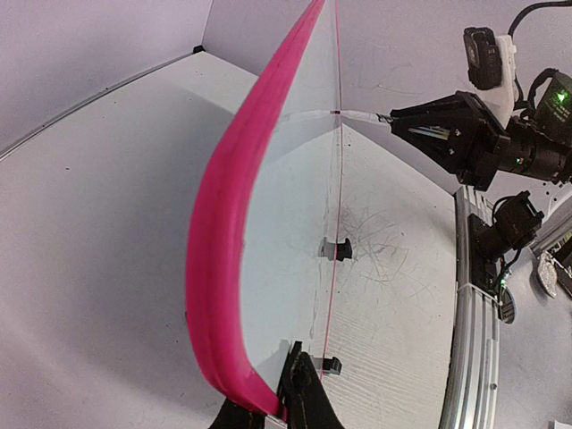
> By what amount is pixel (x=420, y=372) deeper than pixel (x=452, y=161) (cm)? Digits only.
7.1
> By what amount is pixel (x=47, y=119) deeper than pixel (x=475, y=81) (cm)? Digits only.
16.2
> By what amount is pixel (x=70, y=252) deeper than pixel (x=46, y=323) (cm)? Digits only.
5.4
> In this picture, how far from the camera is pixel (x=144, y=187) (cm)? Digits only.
37.3
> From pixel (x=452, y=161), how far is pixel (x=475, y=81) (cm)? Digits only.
8.3
